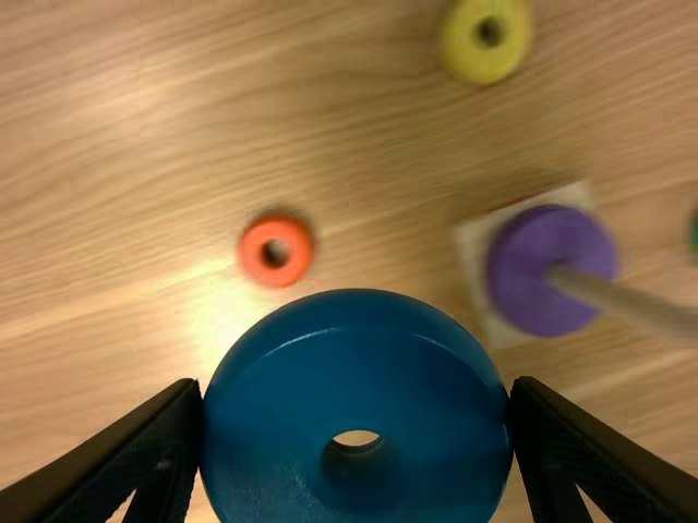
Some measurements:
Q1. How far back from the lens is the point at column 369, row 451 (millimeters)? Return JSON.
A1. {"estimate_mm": 93}

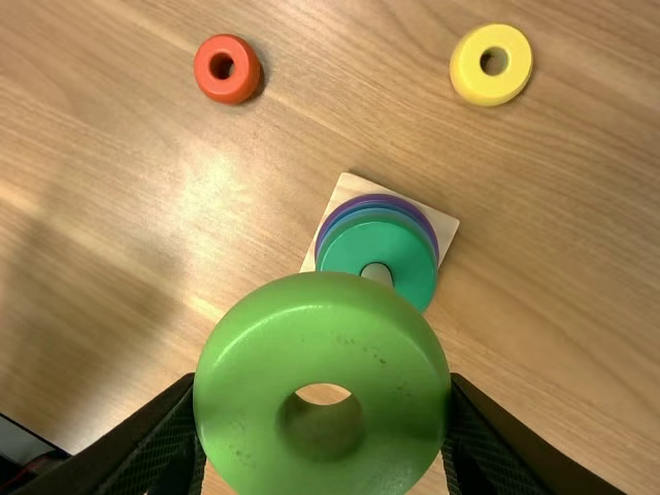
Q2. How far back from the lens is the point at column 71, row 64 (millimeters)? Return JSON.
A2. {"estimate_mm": 288}

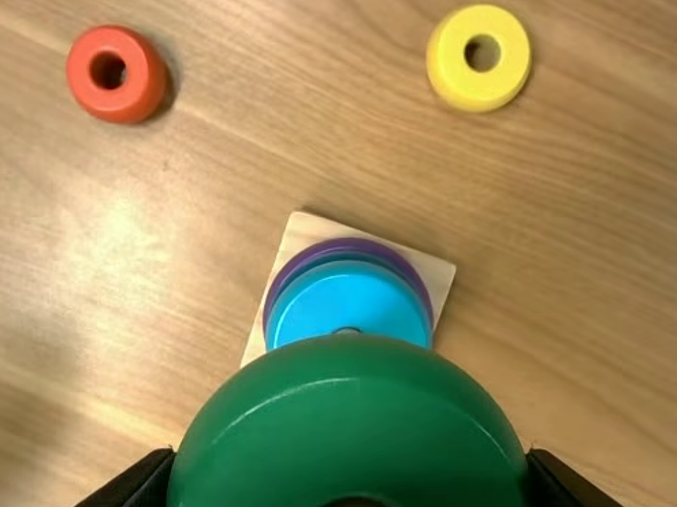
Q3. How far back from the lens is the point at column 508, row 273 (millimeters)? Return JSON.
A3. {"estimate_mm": 273}

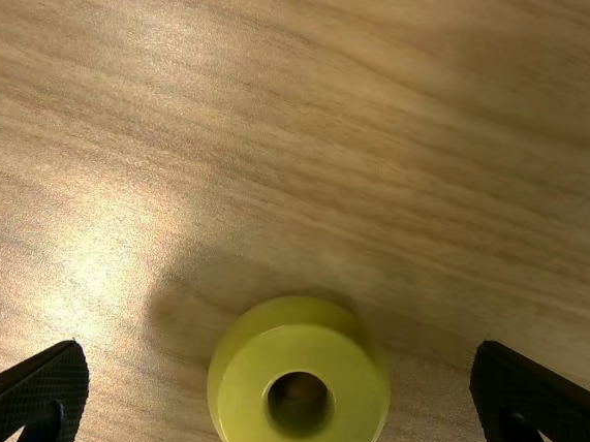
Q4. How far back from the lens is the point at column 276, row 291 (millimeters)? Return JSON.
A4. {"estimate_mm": 117}

